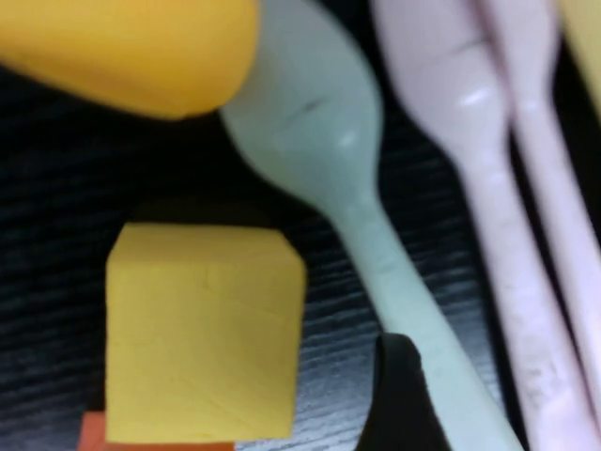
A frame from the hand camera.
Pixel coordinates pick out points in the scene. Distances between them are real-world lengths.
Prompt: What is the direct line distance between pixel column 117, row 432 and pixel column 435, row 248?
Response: Approximately 3.5 inches

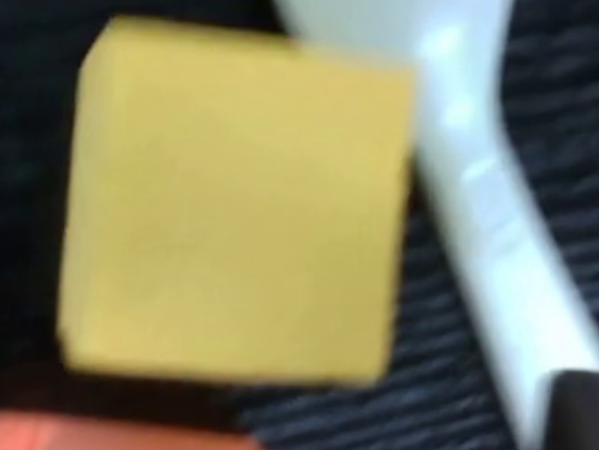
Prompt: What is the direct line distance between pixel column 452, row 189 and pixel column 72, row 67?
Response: Approximately 2.4 inches

